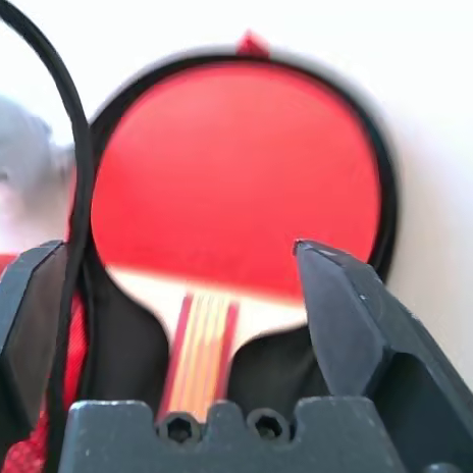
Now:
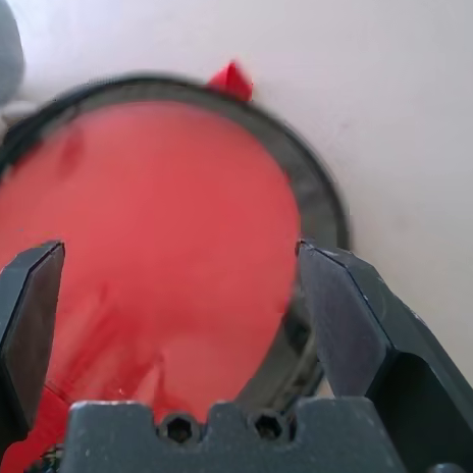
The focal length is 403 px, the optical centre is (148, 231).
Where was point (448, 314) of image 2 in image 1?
hidden
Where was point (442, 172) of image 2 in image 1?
[407, 227]
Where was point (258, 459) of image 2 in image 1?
on the gripper
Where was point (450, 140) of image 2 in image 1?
[407, 196]
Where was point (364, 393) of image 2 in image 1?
on the gripper
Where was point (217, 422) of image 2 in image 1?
on the gripper
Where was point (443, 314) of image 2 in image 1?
hidden
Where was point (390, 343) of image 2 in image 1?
on the gripper
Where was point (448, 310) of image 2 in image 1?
hidden
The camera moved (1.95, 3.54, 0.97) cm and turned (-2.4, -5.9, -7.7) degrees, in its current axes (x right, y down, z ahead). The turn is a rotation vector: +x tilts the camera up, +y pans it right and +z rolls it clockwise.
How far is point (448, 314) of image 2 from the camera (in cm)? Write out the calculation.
In image 1: hidden, so can't triangulate
Depth by eye: about 15.1 cm
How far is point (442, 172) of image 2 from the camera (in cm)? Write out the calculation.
In image 1: (407, 227)
Lens distortion: too large to triangulate
Depth by eye: about 17.8 cm
